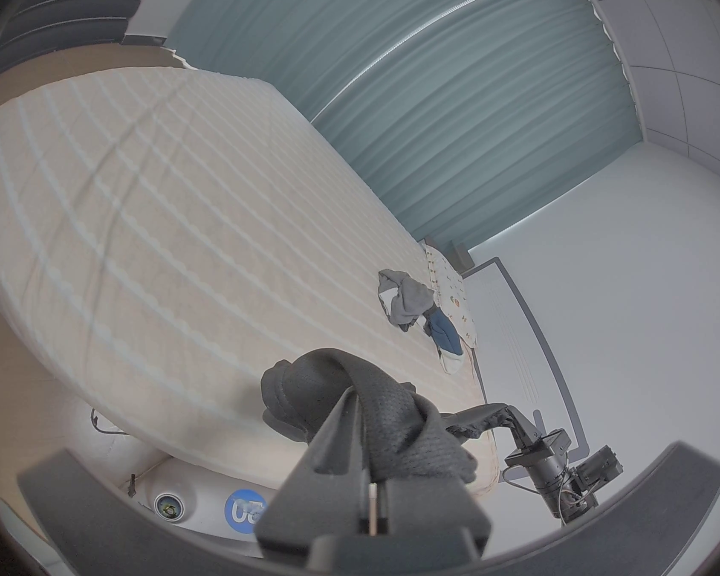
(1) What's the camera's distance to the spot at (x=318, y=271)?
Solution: 563 millimeters
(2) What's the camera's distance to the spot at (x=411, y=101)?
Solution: 1167 millimeters
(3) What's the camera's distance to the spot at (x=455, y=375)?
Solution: 950 millimeters
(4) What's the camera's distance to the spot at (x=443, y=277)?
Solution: 1328 millimeters
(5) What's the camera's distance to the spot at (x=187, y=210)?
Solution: 337 millimeters
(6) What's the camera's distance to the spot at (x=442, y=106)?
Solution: 1156 millimeters
